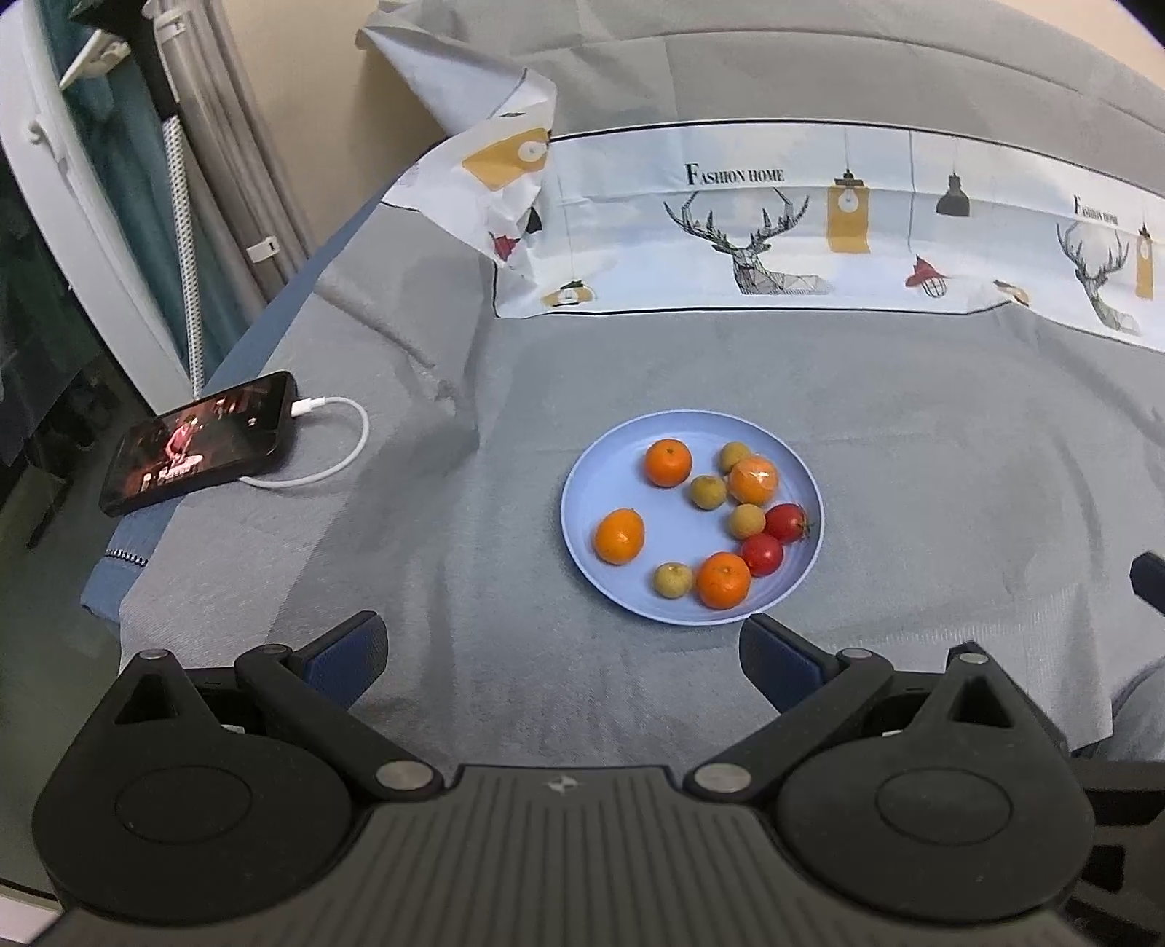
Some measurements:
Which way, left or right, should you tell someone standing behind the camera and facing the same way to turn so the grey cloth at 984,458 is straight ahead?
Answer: Right
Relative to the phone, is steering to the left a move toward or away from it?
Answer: Toward
